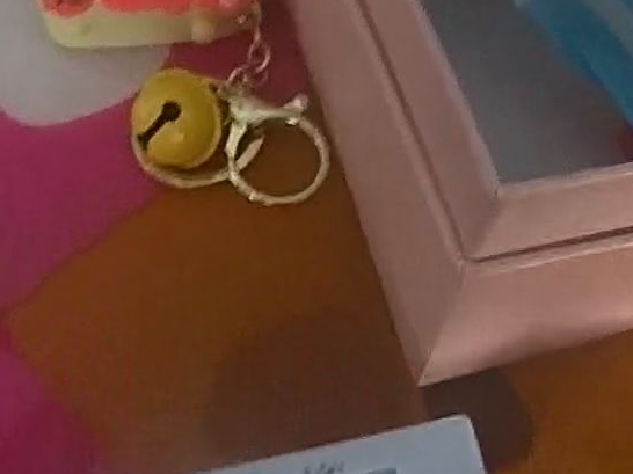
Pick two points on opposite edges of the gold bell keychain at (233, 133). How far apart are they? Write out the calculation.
Real size ≈ 3.8 cm
Endpoints: (150, 177), (305, 97)
Apparent size = √((305 - 150)² + (177 - 97)²) = 174 px
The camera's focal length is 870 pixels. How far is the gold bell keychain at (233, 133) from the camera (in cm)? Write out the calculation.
Depth = focal length × real size / apparent size = 870 × 3.8 / 174 = 19.0 cm
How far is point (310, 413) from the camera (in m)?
0.17
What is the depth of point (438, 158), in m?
0.12
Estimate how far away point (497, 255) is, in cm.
12.2
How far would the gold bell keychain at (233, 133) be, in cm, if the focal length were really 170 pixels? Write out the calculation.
Depth = focal length × real size / apparent size = 170 × 3.8 / 174 = 3.7 cm
